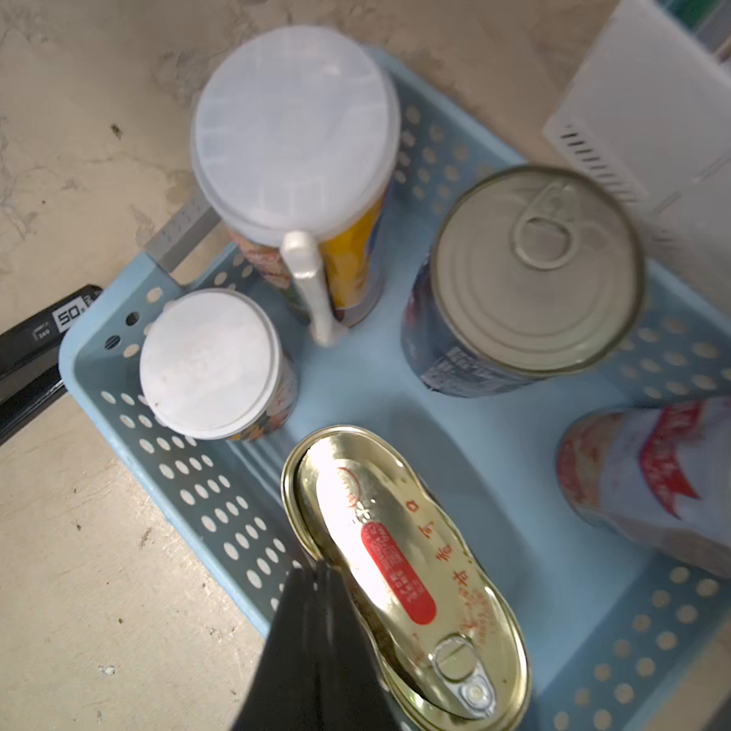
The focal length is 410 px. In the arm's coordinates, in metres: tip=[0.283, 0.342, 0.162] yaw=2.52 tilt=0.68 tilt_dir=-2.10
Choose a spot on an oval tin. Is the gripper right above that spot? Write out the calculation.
Oval tin: pixel (406, 570)
Spot straight below the gripper: (316, 595)
Gap right in the image ≈ 0.035 m
Gap up in the image ≈ -0.019 m (measured parallel to the ground, though from here the point appears above the landing spot)
Image right, in the arm's axes = (cos(yaw), sin(yaw)) = (cos(2.52), sin(2.52)) = (-0.813, 0.582)
Image up, in the arm's axes = (-sin(yaw), cos(yaw)) = (-0.582, -0.813)
Move = gap right × image right + gap up × image up = 0.035 × (-0.813, 0.582) + (-0.019) × (-0.582, -0.813) = (-0.017, 0.036) m
New position = tip + move = (0.283, 0.342) + (-0.017, 0.036) = (0.266, 0.378) m
Length of the move = √((-0.017)² + 0.036²) = 0.040 m
Lined up (within 0.02 m)? 0.040 ≥ 0.02, so no
